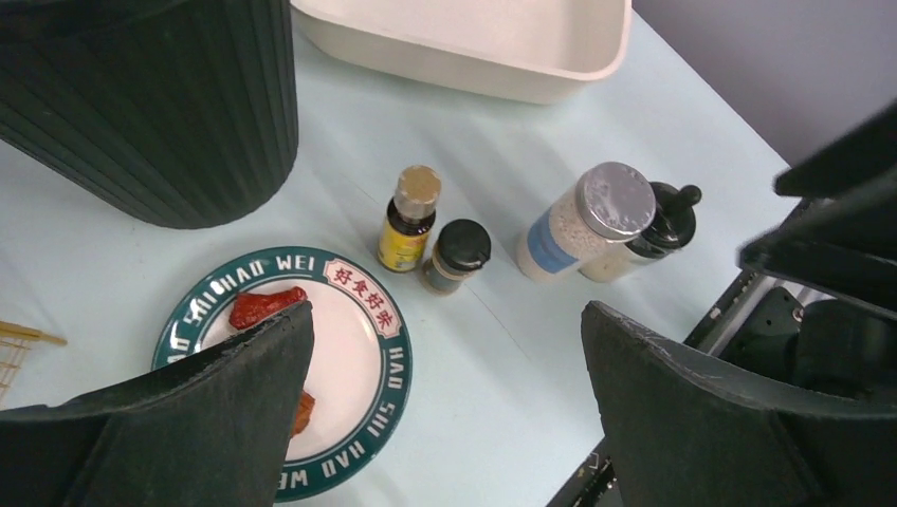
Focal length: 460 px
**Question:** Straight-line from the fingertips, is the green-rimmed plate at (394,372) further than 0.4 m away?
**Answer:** no

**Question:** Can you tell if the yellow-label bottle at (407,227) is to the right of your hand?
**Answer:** no

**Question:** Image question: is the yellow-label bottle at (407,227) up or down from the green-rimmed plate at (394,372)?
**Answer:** up

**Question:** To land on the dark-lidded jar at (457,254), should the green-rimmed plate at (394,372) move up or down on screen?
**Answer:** up

